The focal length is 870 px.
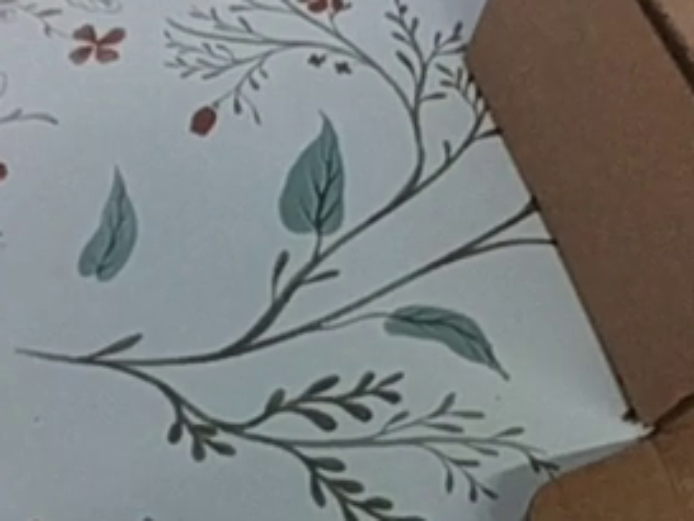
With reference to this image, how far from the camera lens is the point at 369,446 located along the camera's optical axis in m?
0.164

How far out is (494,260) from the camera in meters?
0.187

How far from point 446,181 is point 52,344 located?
0.093 metres

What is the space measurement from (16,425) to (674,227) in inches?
5.06

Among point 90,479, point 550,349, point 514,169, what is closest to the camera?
point 90,479

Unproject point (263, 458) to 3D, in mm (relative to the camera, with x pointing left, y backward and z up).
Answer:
(16, -161, -37)

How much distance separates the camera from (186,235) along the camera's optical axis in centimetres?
18.1

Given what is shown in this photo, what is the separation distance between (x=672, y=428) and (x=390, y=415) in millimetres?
60

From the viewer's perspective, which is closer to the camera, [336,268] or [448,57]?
[336,268]

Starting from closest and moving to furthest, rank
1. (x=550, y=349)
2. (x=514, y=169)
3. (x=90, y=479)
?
1. (x=90, y=479)
2. (x=550, y=349)
3. (x=514, y=169)

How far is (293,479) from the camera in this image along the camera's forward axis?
6.28 inches

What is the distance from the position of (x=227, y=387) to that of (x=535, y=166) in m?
0.083

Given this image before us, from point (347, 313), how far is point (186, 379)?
3.5 centimetres

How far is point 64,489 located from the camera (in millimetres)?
153

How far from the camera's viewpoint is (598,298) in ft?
0.583

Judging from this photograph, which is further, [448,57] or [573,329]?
[448,57]

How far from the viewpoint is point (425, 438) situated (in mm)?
167

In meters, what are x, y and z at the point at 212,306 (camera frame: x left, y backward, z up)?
(0.027, -0.174, -0.009)

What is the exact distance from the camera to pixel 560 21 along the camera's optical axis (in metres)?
0.167

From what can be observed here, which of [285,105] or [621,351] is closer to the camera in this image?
[621,351]

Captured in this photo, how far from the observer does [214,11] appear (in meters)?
0.211

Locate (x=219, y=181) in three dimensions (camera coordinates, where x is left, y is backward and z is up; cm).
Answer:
(2.8, -18.8, 1.7)
